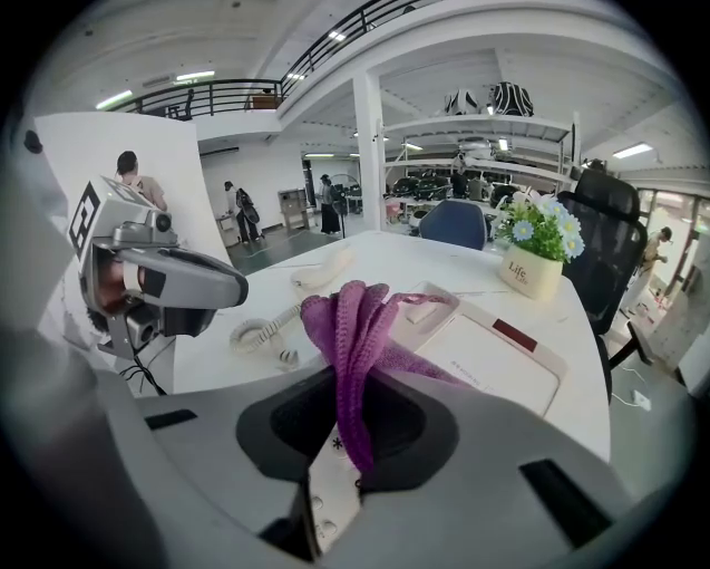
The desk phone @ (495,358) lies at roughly 9.6 centimeters from the camera.
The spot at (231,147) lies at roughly 269.4 centimeters from the camera.
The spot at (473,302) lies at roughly 24.3 centimeters from the camera.
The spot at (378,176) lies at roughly 186.4 centimeters from the camera.
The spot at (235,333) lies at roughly 21.4 centimeters from the camera.
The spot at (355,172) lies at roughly 499.8 centimeters from the camera.
